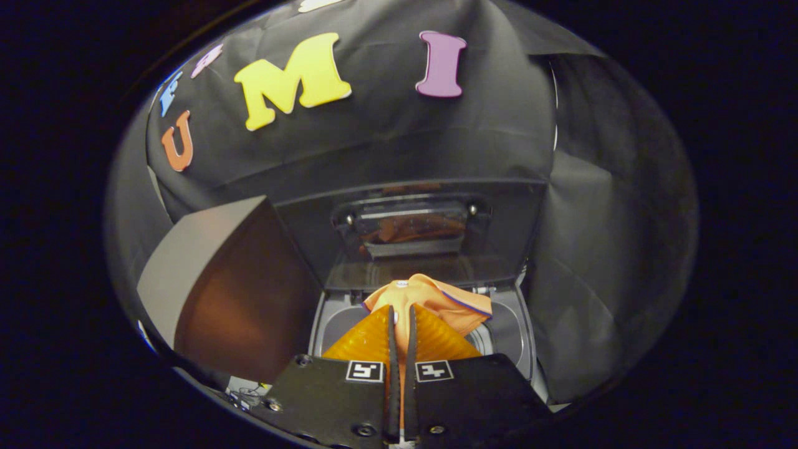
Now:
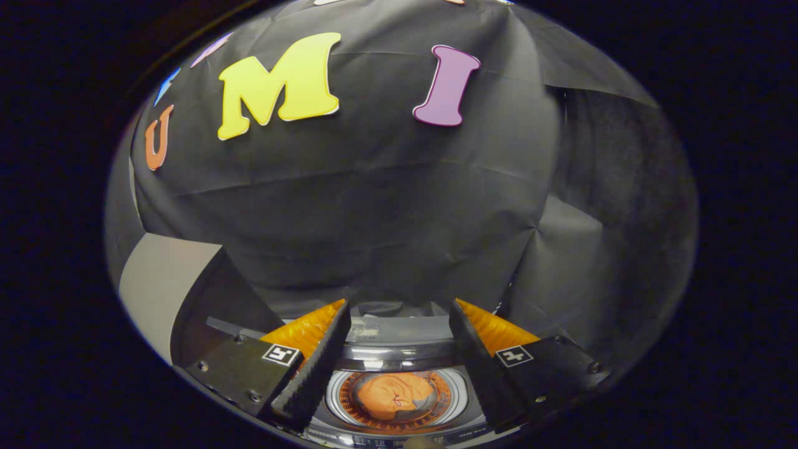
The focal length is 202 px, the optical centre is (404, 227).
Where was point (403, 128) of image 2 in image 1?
[411, 103]
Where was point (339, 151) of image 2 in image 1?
[358, 127]
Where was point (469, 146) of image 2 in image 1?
[473, 112]
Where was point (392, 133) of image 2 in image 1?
[402, 107]
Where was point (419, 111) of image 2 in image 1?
[421, 86]
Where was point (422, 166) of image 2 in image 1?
[434, 132]
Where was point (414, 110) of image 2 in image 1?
[416, 86]
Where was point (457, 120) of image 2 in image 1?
[458, 91]
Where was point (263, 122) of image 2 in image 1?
[287, 110]
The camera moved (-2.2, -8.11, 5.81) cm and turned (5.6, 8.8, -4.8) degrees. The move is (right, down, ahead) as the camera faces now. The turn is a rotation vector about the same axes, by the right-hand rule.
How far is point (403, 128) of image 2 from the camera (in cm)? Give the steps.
Same point in image 1: (411, 103)
Lens distortion: too large to triangulate
Estimated depth ~ 46.6 cm
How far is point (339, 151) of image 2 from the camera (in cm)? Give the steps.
Same point in image 1: (358, 127)
Lens distortion: too large to triangulate
Estimated depth ~ 47.4 cm
